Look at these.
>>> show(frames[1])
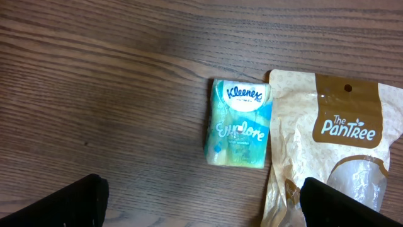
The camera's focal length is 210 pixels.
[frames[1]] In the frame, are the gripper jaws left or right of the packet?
Left.
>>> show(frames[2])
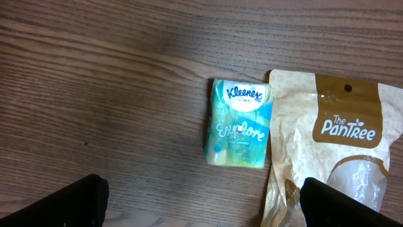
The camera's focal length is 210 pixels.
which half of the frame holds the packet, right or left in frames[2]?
Right.
